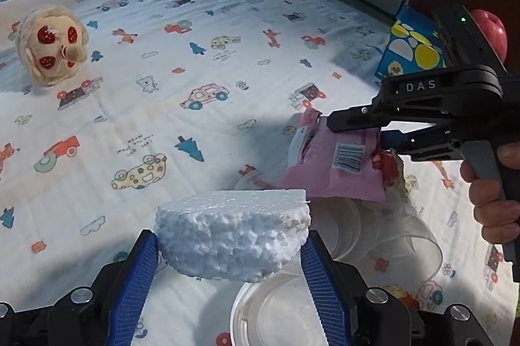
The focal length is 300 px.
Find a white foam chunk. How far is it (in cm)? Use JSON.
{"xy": [234, 235], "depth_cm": 10.0}
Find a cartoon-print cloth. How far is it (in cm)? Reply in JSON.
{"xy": [193, 80], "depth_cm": 31.8}
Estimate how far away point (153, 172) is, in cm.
23.7
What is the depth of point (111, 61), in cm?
32.5
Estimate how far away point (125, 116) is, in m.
0.272
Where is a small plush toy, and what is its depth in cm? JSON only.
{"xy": [52, 38], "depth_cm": 24.4}
